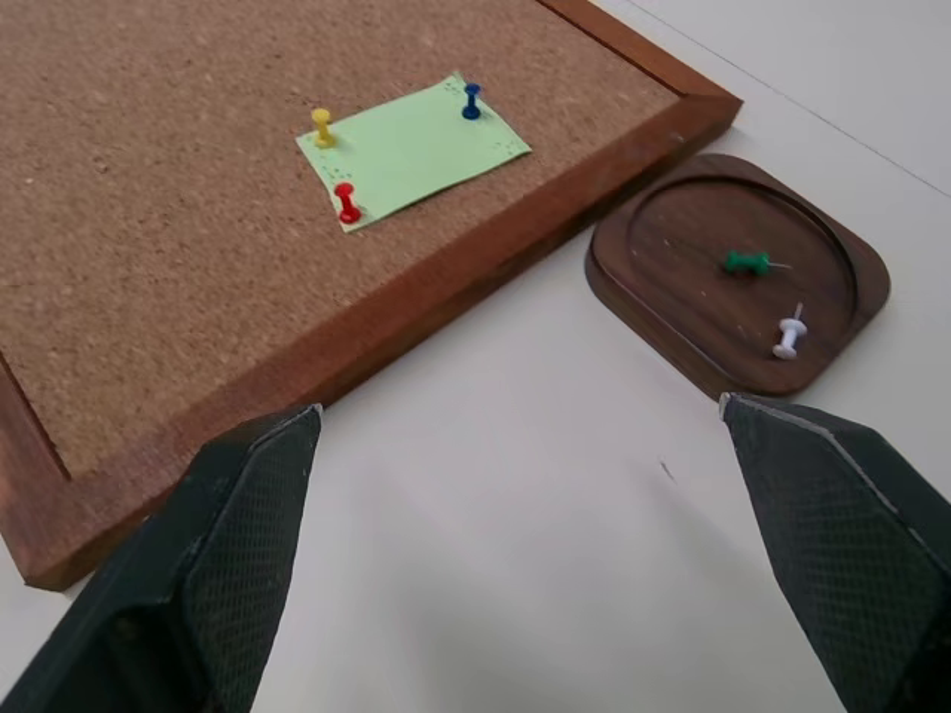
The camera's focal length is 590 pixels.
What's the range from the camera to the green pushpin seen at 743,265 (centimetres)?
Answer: 20.4 cm.
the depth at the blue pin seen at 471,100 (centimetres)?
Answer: 23.0 cm.
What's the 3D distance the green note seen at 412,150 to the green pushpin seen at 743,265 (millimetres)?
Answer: 128 mm.
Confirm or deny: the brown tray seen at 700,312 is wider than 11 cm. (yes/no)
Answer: No.
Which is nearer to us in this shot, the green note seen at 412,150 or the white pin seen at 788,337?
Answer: The white pin.
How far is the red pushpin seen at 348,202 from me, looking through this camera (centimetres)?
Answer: 19.9 cm.
